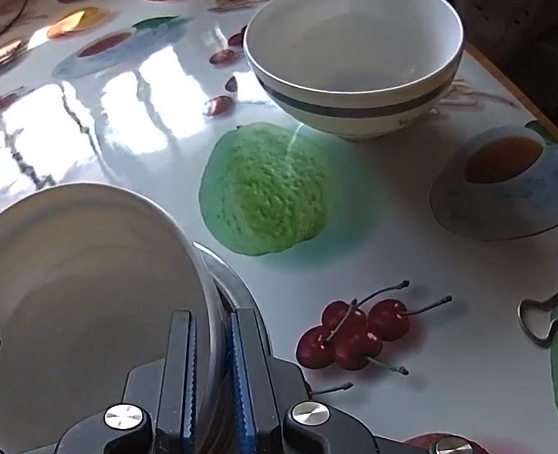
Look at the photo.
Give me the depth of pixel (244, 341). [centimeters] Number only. 10.5
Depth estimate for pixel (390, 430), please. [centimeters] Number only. 16.0
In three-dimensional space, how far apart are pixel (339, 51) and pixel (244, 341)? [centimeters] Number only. 19.4
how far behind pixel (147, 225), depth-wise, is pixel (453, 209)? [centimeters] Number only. 7.3
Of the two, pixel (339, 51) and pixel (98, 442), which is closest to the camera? pixel (98, 442)
